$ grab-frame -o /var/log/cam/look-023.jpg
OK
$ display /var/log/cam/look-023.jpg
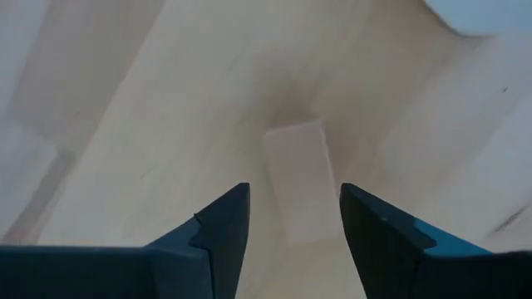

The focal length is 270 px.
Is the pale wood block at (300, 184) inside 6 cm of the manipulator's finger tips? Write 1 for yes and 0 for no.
1
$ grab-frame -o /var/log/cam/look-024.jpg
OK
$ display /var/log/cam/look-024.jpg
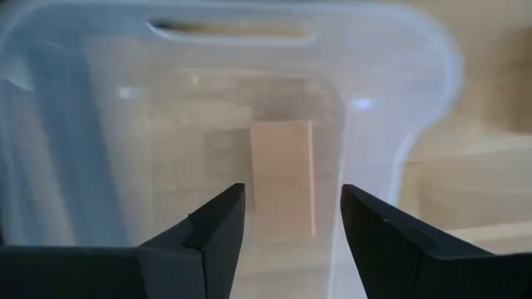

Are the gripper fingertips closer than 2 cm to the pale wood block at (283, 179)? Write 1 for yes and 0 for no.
0
